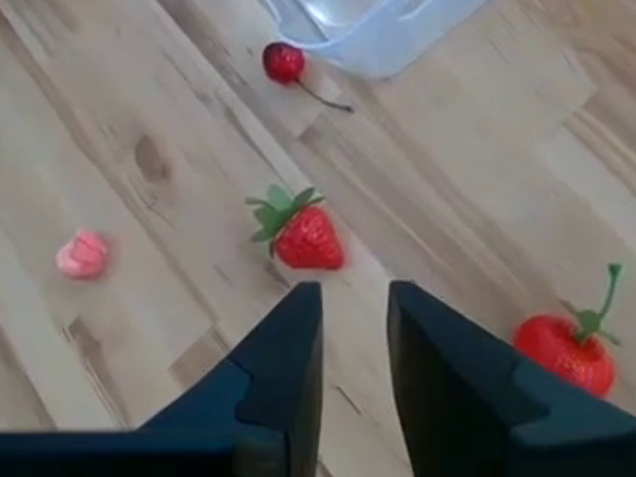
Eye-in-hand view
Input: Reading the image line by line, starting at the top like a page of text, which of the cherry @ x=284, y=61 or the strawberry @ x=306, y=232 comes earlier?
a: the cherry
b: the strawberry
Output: a
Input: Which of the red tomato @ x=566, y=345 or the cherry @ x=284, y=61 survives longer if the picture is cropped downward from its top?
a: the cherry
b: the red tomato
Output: b
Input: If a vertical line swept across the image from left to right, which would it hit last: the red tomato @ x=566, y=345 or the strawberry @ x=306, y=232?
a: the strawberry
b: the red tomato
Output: b
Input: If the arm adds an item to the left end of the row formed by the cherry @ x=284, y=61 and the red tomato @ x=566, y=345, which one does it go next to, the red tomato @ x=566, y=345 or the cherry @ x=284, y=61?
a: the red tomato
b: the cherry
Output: b
